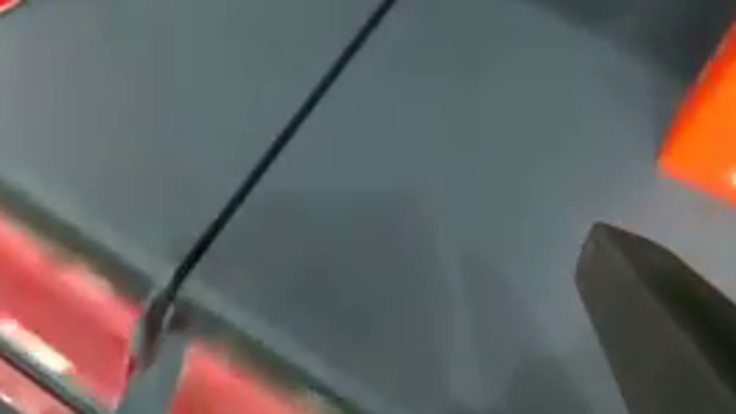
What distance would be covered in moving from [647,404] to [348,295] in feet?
0.419

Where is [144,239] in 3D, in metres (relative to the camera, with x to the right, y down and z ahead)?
(-0.058, 0.008, 0.235)

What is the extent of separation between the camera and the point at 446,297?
0.238 metres

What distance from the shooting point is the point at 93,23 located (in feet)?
0.872

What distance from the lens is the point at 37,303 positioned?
246 millimetres

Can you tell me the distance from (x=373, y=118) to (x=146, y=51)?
0.222ft

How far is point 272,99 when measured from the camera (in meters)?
0.259

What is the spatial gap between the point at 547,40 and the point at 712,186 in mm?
59

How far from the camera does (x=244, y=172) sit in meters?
0.248

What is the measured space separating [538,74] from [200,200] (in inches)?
3.93

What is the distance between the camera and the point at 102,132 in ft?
0.817

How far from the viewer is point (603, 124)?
26.6cm

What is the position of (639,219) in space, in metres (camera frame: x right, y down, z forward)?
(0.067, 0.004, 0.253)

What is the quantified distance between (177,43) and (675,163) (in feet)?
0.448

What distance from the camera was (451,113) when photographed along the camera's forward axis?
0.263 meters

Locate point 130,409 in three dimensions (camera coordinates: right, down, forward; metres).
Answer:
(-0.066, 0.057, 0.251)

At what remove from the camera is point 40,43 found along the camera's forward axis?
0.261 meters

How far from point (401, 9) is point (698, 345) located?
18.9 cm
